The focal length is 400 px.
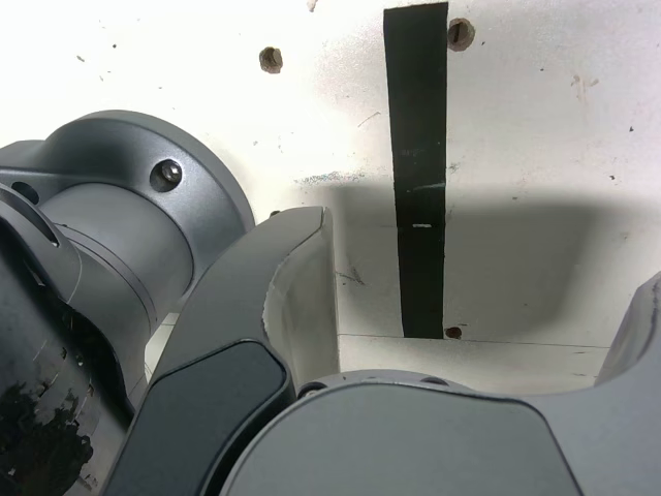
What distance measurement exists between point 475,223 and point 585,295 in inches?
2.41

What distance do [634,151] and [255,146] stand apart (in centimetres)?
13.8

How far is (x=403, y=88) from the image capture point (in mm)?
141

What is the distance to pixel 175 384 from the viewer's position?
6.9 cm

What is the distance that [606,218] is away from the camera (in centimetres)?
15.4

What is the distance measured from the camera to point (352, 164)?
6.33 inches

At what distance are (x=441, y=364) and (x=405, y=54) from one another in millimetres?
157

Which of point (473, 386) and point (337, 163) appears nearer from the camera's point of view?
point (337, 163)

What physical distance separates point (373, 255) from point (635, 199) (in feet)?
0.34

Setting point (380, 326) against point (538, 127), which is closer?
point (538, 127)

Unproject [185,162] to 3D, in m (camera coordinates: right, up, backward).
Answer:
(-0.057, 0.034, -0.160)

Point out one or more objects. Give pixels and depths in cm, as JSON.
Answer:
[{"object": "thin black strip", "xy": [419, 164], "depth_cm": 15.6}]

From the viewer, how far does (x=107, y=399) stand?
0.427 feet

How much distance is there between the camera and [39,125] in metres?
0.18

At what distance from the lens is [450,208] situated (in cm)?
16.4

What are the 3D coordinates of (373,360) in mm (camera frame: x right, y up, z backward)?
(26, -63, -226)

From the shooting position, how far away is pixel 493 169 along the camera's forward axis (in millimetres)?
151

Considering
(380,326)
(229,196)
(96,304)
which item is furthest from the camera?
(380,326)
